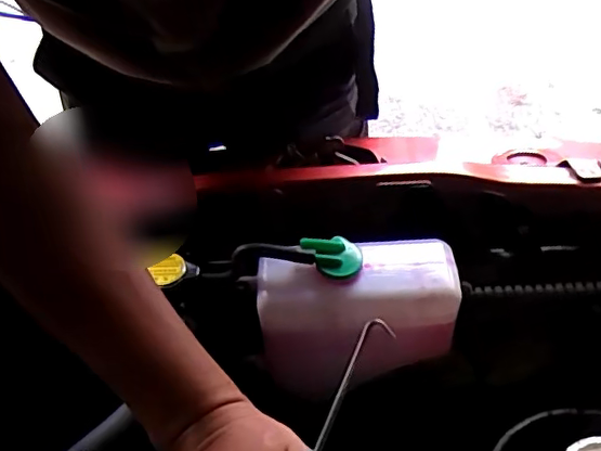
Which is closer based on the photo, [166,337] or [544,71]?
[166,337]

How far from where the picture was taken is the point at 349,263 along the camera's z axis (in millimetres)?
531

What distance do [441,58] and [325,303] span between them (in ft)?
5.782

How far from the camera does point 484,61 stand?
80.89 inches

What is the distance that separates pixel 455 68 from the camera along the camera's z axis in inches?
81.55

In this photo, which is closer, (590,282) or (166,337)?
(166,337)

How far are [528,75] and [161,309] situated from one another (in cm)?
191.5

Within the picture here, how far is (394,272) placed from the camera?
536 mm

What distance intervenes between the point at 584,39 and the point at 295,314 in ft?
6.053

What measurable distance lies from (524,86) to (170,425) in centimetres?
192.9

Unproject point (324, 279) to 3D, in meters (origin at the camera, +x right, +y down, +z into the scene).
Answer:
(0.021, 0.047, 0.533)

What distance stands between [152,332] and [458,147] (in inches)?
69.80

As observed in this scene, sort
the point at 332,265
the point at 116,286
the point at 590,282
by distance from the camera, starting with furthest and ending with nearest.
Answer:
1. the point at 590,282
2. the point at 332,265
3. the point at 116,286

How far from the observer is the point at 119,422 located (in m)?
0.520

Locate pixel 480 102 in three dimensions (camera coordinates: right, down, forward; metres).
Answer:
(0.594, -0.406, 2.020)

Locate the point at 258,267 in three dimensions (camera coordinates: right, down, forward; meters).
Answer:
(-0.039, 0.039, 0.567)

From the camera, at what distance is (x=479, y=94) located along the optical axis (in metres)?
2.027

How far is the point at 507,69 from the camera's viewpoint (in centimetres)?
203.5

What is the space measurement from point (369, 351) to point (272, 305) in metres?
0.099

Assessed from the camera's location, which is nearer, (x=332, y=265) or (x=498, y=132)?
(x=332, y=265)

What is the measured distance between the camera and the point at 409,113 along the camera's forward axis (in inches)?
80.52

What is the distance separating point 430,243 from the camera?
560 millimetres

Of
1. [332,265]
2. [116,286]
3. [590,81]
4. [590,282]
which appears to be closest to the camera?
[116,286]
